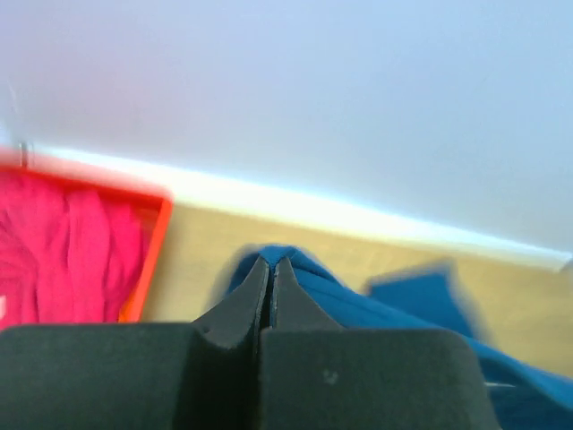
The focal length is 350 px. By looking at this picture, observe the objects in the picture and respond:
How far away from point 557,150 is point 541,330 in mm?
402

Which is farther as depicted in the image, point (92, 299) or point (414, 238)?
point (414, 238)

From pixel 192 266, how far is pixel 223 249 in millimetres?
61

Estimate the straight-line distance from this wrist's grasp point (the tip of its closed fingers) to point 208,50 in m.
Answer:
0.353

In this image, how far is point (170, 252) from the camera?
1.934ft

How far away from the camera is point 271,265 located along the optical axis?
0.130 m

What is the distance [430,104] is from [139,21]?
366mm

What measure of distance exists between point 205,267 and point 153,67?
31.3 centimetres

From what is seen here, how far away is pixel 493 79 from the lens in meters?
0.420

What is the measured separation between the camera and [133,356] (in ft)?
0.103

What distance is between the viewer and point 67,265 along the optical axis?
45.0 centimetres

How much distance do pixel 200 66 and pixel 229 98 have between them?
5.6cm

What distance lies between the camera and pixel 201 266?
59.0 cm

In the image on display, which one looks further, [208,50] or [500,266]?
[500,266]

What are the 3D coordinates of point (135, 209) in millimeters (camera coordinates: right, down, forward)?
(-251, -17, 571)

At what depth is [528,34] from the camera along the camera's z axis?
1.228ft

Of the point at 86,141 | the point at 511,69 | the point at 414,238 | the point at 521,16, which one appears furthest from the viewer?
the point at 414,238

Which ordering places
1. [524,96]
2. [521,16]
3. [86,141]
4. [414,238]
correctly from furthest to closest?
[414,238] > [86,141] > [524,96] > [521,16]

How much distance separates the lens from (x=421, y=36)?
38.1 centimetres

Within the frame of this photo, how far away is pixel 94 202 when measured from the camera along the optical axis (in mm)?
535

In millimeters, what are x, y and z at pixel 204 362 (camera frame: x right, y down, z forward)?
(-10, 18, 43)

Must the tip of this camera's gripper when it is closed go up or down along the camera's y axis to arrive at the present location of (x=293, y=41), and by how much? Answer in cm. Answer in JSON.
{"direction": "up", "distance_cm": 22.0}

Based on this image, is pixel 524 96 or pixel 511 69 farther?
pixel 524 96

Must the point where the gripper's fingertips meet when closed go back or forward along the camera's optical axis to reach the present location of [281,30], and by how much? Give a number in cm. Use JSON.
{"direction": "forward", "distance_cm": 23.6}

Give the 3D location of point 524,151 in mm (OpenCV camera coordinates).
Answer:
(350, -100, 516)

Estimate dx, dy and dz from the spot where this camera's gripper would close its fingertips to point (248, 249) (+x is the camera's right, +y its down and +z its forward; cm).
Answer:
(-6.6, 3.5, 48.1)

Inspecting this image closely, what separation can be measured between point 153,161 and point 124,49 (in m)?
0.205
